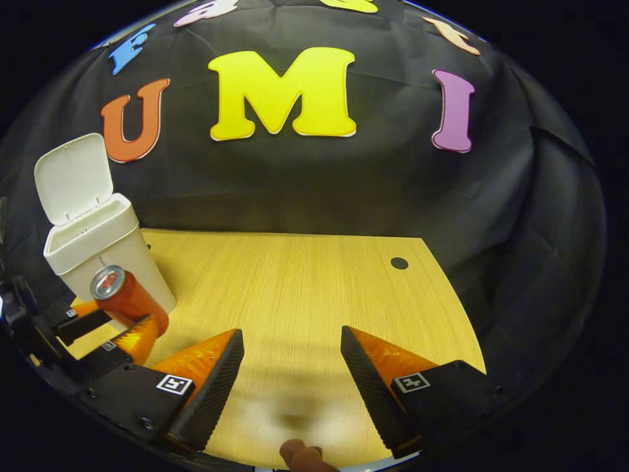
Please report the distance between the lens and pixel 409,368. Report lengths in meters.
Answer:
0.080 meters
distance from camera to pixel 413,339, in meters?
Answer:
0.362 meters
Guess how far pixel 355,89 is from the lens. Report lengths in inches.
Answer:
14.7 inches
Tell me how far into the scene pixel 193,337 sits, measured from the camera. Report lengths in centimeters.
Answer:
34.0 centimeters
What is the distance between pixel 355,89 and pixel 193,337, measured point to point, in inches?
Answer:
28.8 inches
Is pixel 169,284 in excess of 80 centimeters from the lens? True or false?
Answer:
false
